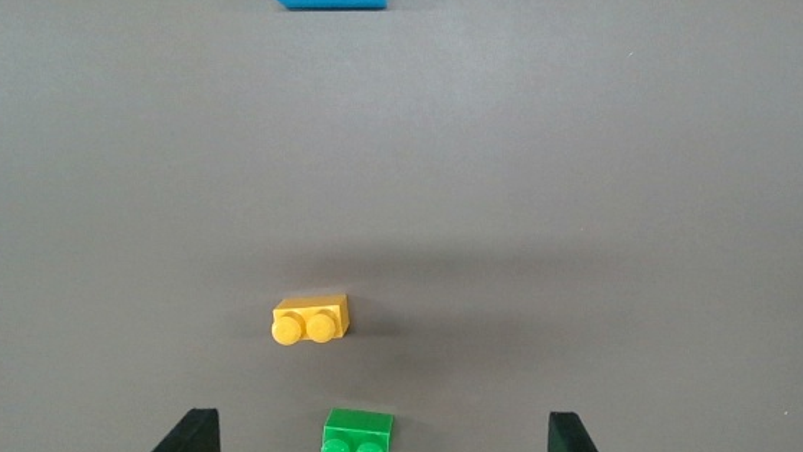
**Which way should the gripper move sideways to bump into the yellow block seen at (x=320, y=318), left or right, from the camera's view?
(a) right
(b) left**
b

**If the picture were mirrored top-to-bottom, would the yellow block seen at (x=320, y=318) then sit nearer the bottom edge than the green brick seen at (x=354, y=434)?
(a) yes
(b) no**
a

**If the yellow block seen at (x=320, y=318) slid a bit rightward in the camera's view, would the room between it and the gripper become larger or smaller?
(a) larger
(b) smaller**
b

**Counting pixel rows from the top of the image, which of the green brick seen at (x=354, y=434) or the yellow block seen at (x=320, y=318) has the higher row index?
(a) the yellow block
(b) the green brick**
b

